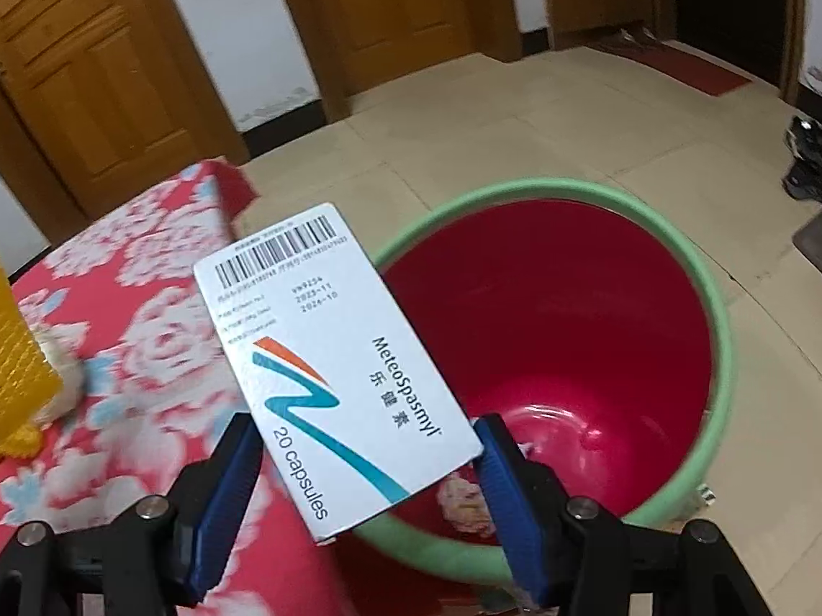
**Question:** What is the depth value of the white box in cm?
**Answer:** 10.9 centimetres.

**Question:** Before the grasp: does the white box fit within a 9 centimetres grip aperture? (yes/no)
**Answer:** Yes.

